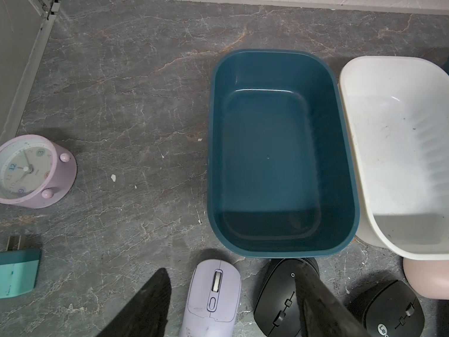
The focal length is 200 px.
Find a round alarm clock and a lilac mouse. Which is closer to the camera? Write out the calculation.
Round alarm clock: pixel (30, 170), depth ≈ 24.9 cm
Lilac mouse: pixel (213, 298), depth ≈ 21.2 cm
Compare the depths: 21.2 < 24.9
Answer: lilac mouse
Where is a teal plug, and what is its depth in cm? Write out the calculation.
Location: (8, 276)
Edges: (5, 297), (15, 237)
Size in pixels = √((15 − 5)² + (297 − 237)²) = 61 px
True size ≈ 6.7 cm
Depth = focal length × true size ÷ size in pixels = 200 × 6.7 ÷ 61 = 22.0 cm
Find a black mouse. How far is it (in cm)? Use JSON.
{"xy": [276, 312], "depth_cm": 21.9}
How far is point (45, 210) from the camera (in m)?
0.262
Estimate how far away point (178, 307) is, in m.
0.237
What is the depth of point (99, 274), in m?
0.243
